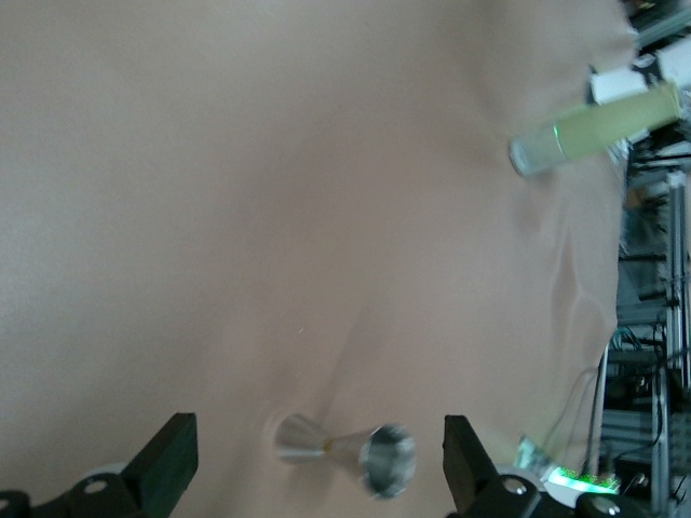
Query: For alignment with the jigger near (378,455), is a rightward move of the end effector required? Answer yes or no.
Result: Yes.
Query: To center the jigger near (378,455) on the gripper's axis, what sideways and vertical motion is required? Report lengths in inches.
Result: 1.2 inches right / 3.3 inches down.
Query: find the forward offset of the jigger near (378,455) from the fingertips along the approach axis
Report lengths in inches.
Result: 4.7 inches.
